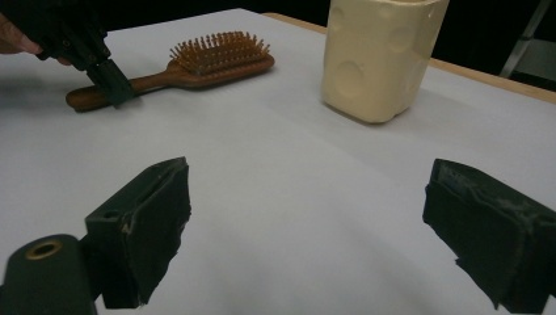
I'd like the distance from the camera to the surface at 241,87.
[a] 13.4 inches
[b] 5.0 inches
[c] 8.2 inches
[a]
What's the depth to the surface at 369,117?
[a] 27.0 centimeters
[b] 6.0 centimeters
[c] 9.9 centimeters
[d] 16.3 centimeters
[a]
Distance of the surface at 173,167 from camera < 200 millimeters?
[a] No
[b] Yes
[b]
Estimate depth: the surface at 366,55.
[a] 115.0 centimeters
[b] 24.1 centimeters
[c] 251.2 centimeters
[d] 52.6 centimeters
[b]
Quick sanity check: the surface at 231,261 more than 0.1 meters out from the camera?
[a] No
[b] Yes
[b]
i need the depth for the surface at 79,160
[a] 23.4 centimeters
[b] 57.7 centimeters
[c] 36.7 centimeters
[a]
